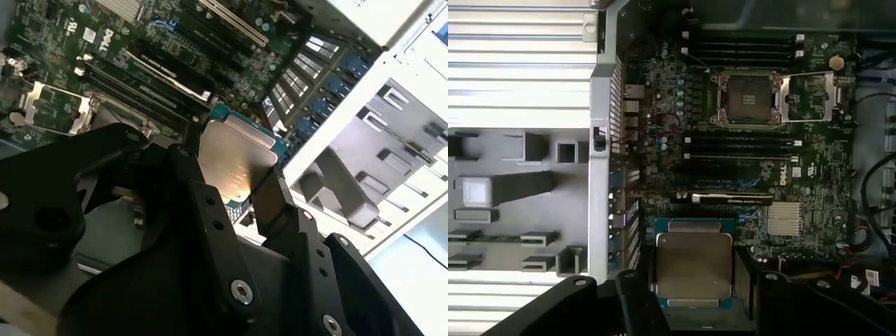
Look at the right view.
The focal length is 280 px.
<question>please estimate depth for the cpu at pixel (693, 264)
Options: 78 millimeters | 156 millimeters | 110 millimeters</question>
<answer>156 millimeters</answer>
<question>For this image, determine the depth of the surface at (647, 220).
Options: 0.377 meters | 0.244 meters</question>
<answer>0.377 meters</answer>
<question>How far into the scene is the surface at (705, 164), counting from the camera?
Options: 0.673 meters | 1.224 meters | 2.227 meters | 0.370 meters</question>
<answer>0.370 meters</answer>
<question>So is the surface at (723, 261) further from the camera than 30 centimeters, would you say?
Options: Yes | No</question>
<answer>No</answer>
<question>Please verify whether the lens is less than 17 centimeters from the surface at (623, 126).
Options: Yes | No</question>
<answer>No</answer>
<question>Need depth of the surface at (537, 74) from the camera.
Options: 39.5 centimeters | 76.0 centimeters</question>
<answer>39.5 centimeters</answer>
